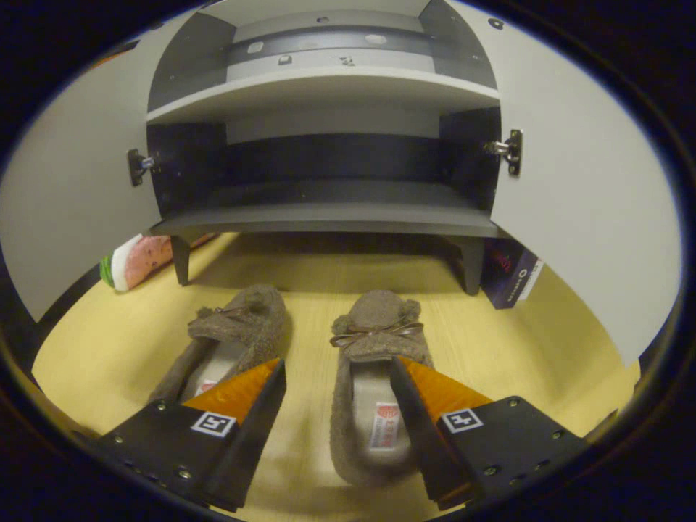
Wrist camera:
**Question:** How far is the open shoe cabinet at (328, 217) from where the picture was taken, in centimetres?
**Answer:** 23.6 centimetres

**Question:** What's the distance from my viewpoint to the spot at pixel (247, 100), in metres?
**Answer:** 0.237 metres

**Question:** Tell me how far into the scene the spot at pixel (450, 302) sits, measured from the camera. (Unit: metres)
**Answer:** 0.296 metres

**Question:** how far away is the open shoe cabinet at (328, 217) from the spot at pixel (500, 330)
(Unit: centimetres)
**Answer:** 27.1 centimetres

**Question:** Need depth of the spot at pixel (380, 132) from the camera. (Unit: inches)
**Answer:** 16.7 inches

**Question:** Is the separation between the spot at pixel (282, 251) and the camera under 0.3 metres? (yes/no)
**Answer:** no

